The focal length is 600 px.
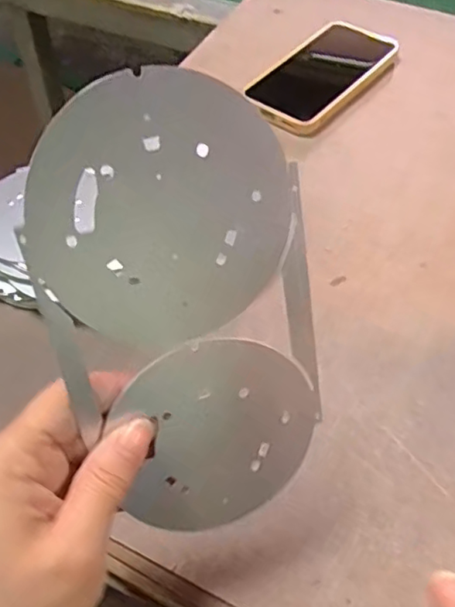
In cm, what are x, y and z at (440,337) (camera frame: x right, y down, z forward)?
(14.3, 2.3, 40.7)

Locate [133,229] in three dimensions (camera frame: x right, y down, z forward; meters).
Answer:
(-0.033, -0.026, 0.213)

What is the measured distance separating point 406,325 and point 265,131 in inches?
9.32

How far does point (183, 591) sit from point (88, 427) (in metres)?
0.131

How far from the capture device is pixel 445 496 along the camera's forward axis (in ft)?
1.089

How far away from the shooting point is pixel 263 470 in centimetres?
27.0

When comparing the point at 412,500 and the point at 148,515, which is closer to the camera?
the point at 148,515

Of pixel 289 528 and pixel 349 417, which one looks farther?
pixel 349 417

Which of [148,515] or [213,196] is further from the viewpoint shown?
[148,515]

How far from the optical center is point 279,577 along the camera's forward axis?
308 mm

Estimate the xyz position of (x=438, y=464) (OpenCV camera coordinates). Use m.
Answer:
(0.123, 0.094, 0.347)

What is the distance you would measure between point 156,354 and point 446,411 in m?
0.219

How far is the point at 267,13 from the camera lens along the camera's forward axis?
65.9cm

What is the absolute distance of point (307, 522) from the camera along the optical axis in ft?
1.069

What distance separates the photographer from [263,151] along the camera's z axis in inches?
8.65

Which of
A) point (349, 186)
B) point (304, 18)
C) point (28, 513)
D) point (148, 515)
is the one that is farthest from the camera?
point (304, 18)

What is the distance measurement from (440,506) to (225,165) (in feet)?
0.751

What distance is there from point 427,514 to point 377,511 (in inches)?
1.07

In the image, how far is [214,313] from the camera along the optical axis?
0.235 m

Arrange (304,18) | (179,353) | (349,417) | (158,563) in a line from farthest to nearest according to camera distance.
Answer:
1. (304,18)
2. (349,417)
3. (158,563)
4. (179,353)

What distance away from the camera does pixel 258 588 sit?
0.999 ft

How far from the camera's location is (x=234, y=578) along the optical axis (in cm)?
30.7

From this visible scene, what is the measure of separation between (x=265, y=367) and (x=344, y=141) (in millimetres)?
337
